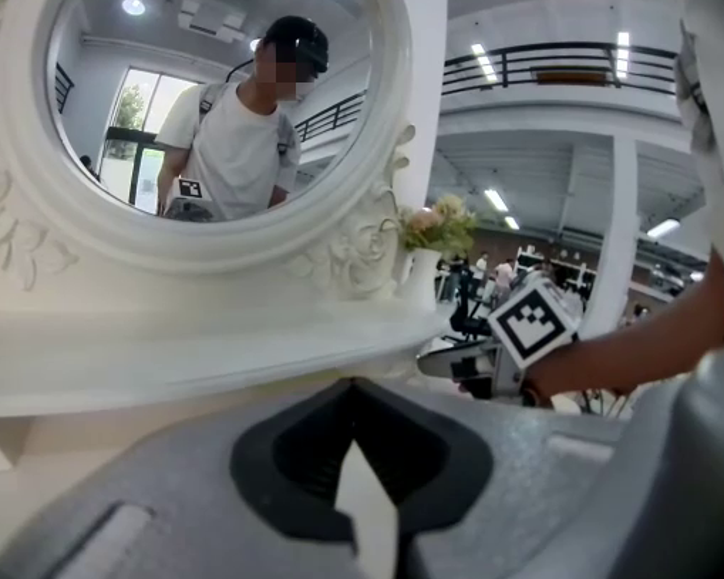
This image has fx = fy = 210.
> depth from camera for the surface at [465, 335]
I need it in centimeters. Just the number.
318.5
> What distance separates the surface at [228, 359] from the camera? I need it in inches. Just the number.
6.2
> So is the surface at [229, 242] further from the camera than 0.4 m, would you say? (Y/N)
N.
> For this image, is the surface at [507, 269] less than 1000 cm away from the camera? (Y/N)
Y.
